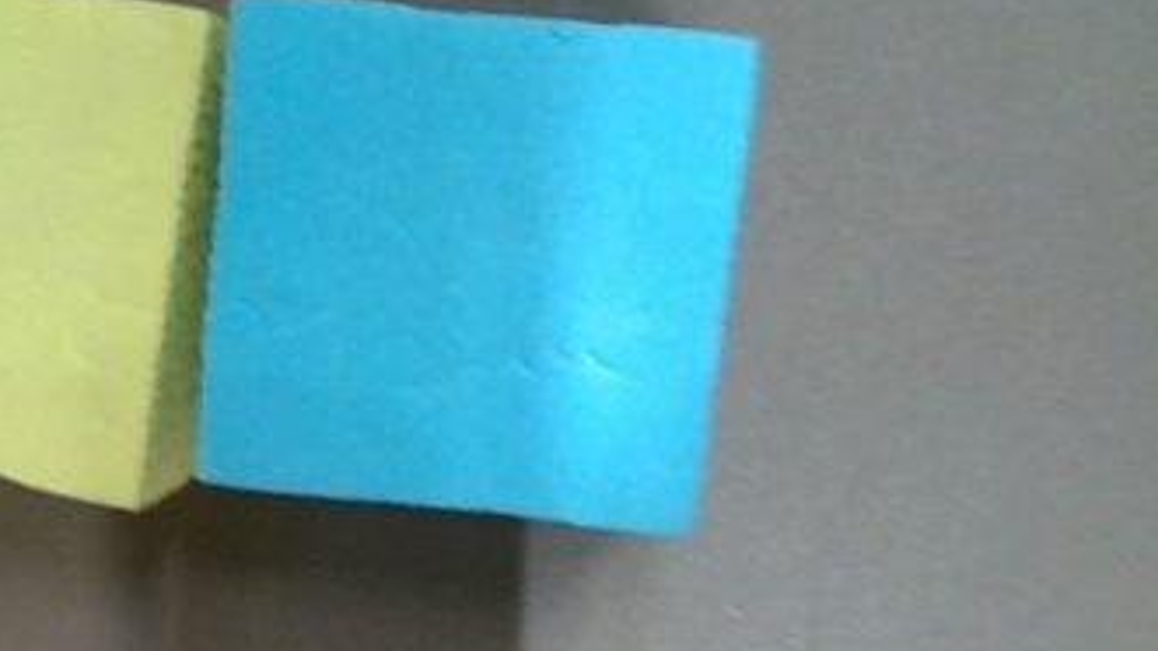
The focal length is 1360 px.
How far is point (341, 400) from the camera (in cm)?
15.6
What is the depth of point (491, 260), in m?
0.15
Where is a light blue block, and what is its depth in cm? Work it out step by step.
Pixel: (477, 211)
Endpoints: (215, 235), (727, 286)
Size in the image = √((727 − 215)² + (286 − 235)²) = 515 px
True size ≈ 5.8 cm
Depth = focal length × true size / size in the image = 1360 × 5.8 / 515 = 15.3 cm
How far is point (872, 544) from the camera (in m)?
0.22
